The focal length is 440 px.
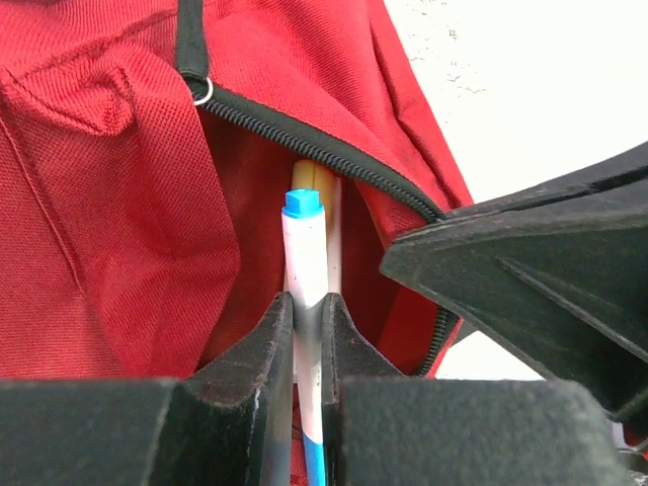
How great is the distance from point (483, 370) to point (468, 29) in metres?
0.36

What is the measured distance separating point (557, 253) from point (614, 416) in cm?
4.9

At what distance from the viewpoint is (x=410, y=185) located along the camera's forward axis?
13.4 centimetres

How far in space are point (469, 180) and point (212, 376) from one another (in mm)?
408

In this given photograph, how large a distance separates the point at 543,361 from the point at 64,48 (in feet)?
0.56

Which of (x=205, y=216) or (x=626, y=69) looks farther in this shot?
(x=626, y=69)

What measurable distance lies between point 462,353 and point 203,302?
0.30 m

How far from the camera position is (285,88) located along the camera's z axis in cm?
14.0

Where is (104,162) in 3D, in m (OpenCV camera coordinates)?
(-0.070, -0.026, 0.141)

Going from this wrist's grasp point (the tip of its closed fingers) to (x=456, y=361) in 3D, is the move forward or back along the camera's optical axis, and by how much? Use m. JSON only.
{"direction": "forward", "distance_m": 0.245}

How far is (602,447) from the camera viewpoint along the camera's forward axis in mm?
32

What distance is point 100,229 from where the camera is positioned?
158 mm

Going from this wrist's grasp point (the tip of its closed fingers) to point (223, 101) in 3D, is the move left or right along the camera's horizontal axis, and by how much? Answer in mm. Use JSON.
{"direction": "left", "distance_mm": 25}

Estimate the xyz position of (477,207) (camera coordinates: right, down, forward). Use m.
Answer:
(0.048, -0.011, 0.136)

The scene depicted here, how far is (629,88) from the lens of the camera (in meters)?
0.44

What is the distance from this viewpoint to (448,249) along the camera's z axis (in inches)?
5.15

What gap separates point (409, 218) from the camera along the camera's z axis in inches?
5.56

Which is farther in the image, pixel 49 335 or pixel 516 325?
pixel 49 335

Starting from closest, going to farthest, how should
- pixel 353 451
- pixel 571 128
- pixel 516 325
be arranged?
pixel 353 451 < pixel 516 325 < pixel 571 128

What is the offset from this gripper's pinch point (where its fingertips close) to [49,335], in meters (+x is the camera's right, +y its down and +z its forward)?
(-0.097, 0.013, 0.012)

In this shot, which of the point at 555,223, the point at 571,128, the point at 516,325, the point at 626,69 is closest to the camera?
the point at 555,223

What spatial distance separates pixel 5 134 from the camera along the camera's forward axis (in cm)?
12.6

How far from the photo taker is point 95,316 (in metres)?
0.17

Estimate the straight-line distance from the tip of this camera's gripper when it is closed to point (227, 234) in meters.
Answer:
0.04

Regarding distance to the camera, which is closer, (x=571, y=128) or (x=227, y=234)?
(x=227, y=234)

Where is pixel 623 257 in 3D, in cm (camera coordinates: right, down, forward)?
(7.6, 0.4, 10.8)
